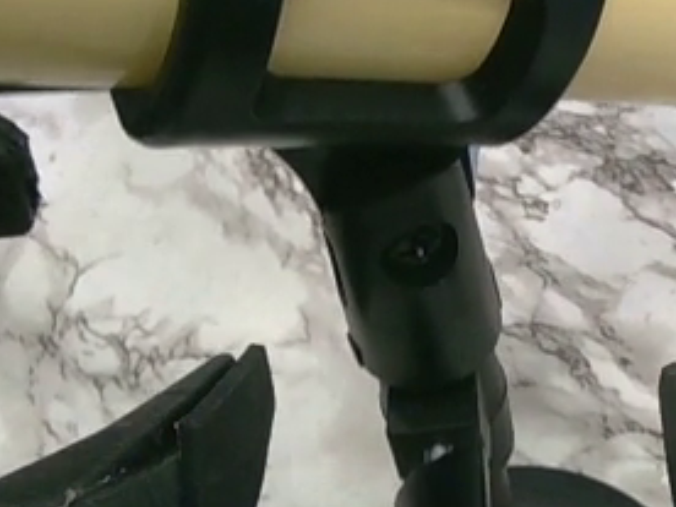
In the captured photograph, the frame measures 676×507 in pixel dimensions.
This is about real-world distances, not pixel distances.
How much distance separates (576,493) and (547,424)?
35 mm

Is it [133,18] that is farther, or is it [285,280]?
[285,280]

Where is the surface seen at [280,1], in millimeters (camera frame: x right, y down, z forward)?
(-5, -22, 86)

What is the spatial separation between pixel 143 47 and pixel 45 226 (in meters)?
0.37

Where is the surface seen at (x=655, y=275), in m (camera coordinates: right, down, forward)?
(0.117, 0.008, 0.343)

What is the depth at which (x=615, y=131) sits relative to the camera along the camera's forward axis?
403 mm

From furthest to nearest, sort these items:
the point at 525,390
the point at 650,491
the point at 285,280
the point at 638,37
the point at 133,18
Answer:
the point at 285,280 → the point at 525,390 → the point at 650,491 → the point at 638,37 → the point at 133,18

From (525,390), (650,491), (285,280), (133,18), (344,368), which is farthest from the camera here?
(285,280)

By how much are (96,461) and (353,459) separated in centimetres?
22.2

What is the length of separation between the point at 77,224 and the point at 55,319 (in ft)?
0.18

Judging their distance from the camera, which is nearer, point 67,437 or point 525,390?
point 525,390

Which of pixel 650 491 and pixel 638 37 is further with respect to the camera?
pixel 650 491

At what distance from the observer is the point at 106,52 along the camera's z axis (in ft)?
0.29

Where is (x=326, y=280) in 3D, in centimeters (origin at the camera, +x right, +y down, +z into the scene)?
(-0.3, 1.1, 38.0)

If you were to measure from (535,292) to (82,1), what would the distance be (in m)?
0.28

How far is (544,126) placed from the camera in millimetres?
414

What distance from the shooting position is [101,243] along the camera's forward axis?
426 millimetres

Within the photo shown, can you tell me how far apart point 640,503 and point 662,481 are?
0.01 meters

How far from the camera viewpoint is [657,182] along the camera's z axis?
37.6 cm

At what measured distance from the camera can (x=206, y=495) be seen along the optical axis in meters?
0.12

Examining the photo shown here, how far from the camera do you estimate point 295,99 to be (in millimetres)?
95

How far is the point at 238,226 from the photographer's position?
0.41 m

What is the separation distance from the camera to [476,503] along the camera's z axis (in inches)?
5.65
